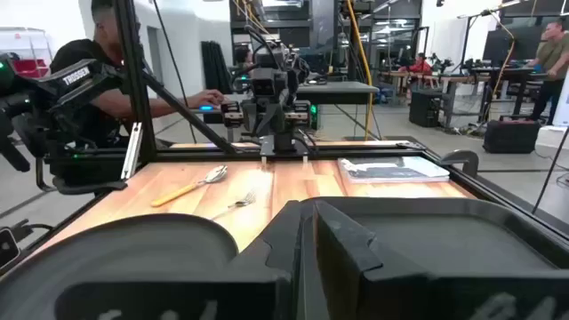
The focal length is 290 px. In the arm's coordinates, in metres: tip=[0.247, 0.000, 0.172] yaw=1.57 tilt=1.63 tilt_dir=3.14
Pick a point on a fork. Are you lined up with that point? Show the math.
Fork: at (247, 200)
Where the gripper would land if lowered straight down: below the image
Offset right in the image ≈ -0.079 m
Offset up in the image ≈ 0.401 m
Image right, in the arm's axes = (cos(yaw), sin(yaw)) = (cos(1.57), sin(1.57)) = (0.001, 1.000)
Image up, in the arm's axes = (-sin(yaw), cos(yaw)) = (-1.000, 0.001)
Move = offset right × image right + offset up × image up = -0.079 × (0.001, 1.000) + 0.401 × (-1.000, 0.001) = (-0.401, -0.079) m
New position = tip + move = (0.247, 0.000) + (-0.401, -0.079) = (-0.154, -0.079) m
Length of the move = √((-0.401)² + (-0.079)²) = 0.409 m
Lined up (within 0.02 m)? 0.409 ≥ 0.02, so no
